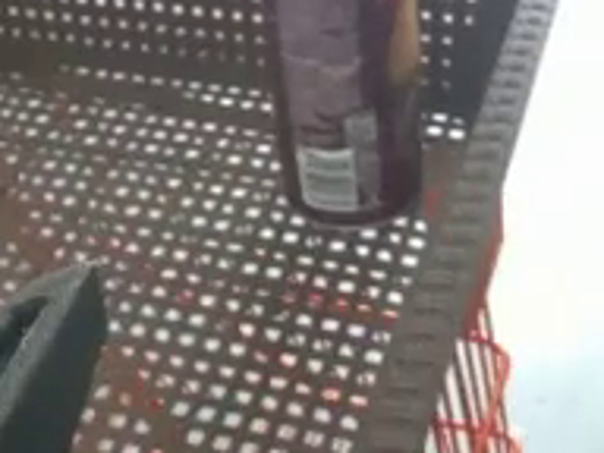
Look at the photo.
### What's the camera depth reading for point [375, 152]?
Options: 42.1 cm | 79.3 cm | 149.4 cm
42.1 cm

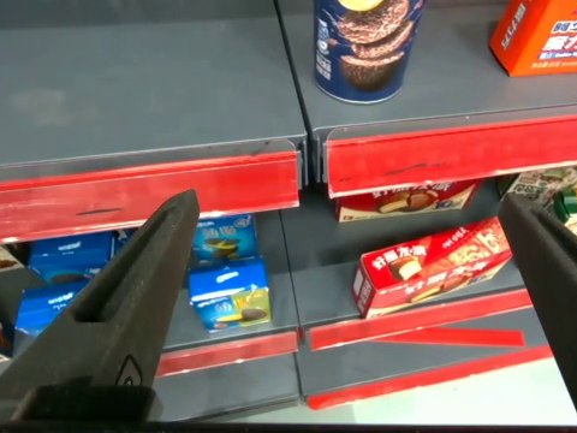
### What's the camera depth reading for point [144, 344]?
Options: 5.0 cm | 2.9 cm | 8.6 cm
8.6 cm

